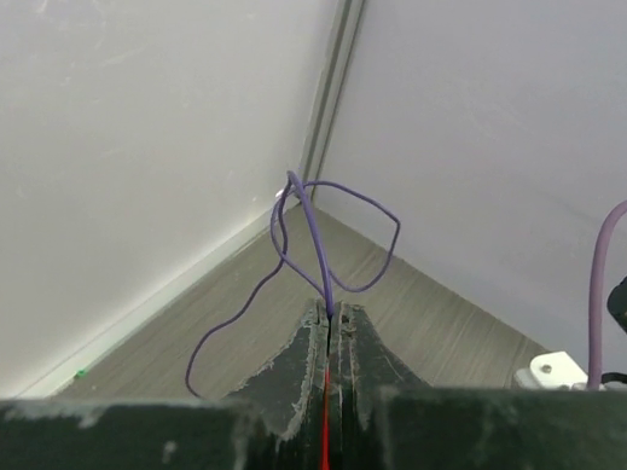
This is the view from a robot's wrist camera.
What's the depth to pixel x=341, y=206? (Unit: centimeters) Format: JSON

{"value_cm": 88.9}

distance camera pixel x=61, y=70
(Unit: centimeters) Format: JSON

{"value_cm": 41.0}

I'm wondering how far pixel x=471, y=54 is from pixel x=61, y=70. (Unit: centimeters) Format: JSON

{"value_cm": 47.9}

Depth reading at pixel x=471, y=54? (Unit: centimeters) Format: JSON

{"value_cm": 66.0}

